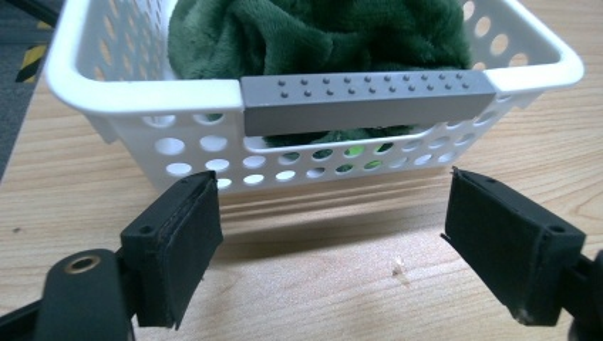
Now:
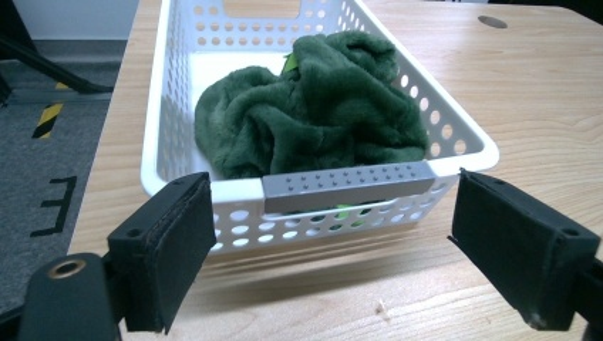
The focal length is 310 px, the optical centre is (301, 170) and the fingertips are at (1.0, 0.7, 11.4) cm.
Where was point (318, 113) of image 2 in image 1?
[327, 12]
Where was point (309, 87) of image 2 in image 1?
out of view
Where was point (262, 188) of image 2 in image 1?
[240, 92]
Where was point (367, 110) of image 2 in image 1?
[395, 7]
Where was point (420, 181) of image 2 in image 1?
[474, 96]
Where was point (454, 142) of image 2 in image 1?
[510, 57]
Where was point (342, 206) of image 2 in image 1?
[356, 135]
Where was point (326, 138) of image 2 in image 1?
[336, 49]
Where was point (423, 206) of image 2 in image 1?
[457, 145]
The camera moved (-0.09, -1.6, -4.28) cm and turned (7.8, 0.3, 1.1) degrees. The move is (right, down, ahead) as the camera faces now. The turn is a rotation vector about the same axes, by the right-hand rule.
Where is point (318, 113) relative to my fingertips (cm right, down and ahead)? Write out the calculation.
Match in image 1: (327, 12)
Lens distortion: small
With the camera's turn undone = (327, 12) rotated by (-7.8, -0.3, -1.1) degrees = (321, 62)
Shift in y = 62 - 113 = -51 px
Pixels from centre = 62 - 170 = -108 px
Depth = (focal length * move down - pixels from centre * move ahead) / shift = (310 * (-1.6) - (-108) * (-4.28)) / (-51) = (-496 - 462.24) / (-51) = -958.24 / (-51) = 18.8 cm
Right of the camera = (x - centre x) * depth / focal length = (318 - 301) * 18.8 / 310 = 1.0 cm
Down from the camera = (y - centre y) * depth / focal length = (113 - 170) * 18.8 / 310 = -3.5 cm
Offset = (right, down, depth) - fingertips = (1.0, -3.5, 18.8) - (1.0, 0.7, 11.4) = (0.0, -4.2, 7.4) cm
Between the fingers? no
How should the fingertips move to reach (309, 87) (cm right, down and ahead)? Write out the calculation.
Match in image 1: out of view, so can't triangulate
Depth ≈ 17.6 cm
Right of the camera = (x - centre x) * depth / focal length = (309 - 301) * 17.6 / 310 = 0.5 cm
Down from the camera = (y - centre y) * depth / focal length = (87 - 170) * 17.6 / 310 = -4.7 cm
Offset = (right, down, depth) - fingertips = (0.5, -4.7, 17.6) - (1.0, 0.7, 11.4) = (-0.5, -5.4, 6.2) cm
Between the fingers? no
